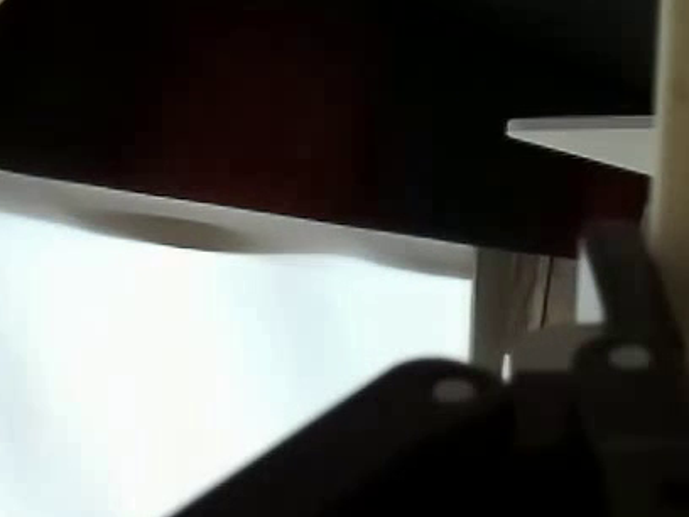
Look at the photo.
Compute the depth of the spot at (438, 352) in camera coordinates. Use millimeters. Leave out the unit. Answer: 2308
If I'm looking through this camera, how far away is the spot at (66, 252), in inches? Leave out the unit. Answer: 63.0
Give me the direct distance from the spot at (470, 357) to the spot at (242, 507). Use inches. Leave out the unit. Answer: 90.1
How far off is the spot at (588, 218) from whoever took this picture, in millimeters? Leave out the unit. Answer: 2256
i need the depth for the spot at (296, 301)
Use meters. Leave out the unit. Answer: 1.957
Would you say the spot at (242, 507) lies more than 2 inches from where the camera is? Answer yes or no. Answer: yes
